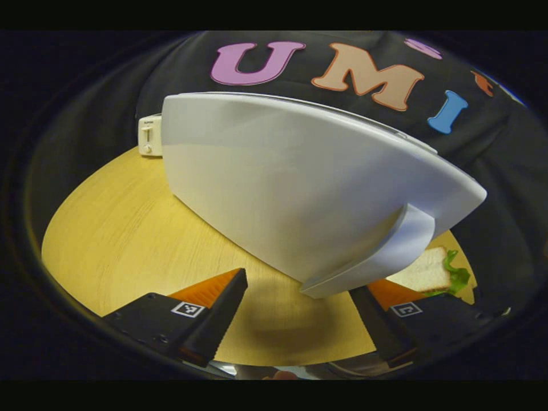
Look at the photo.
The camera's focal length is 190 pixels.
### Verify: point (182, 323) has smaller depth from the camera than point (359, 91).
Yes.

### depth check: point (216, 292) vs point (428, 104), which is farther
Point (428, 104).

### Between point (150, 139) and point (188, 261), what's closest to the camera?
Point (188, 261).

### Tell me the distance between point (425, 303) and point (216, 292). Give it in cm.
Approx. 12.9 centimeters.

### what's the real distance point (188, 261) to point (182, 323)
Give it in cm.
Approx. 19.6 centimeters.

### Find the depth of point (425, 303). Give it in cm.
Approx. 5.8 centimeters.

